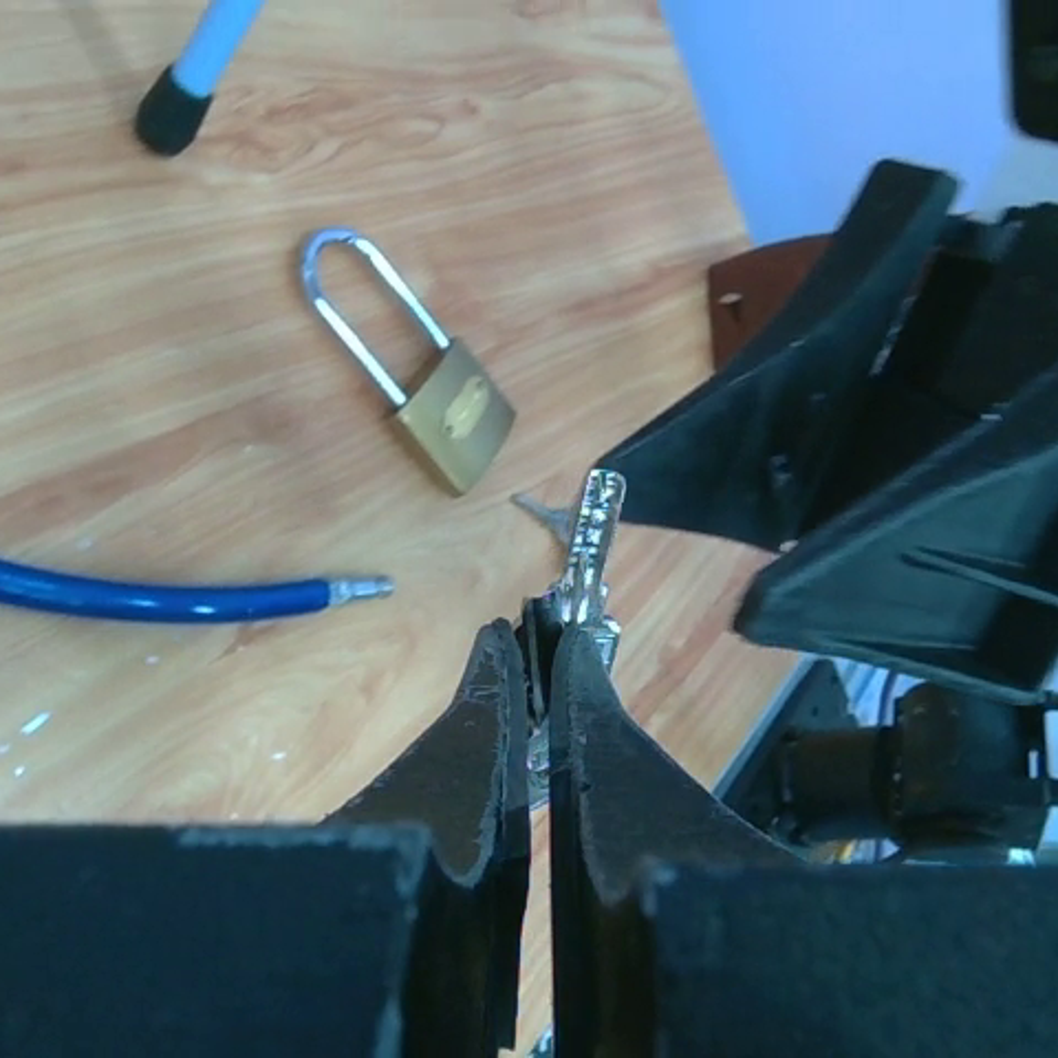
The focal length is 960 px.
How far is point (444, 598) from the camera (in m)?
0.392
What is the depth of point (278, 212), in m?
0.367
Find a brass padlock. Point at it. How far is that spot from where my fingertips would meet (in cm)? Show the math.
Where the fingertips would meet: pixel (541, 649), depth ≈ 14.9 cm
Brass padlock: pixel (459, 413), depth ≈ 39.8 cm
Ahead = object depth - fingertip depth = 39.8 - 14.9 = 24.9 cm
Right of the fingertips ≈ -3.7 cm
Down from the fingertips ≈ -6.9 cm
Total distance = √(ahead² + right² + down²) = √(24.9² + (-3.7)² + (-6.9)²) = 26.1 cm
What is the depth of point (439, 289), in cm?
42.8
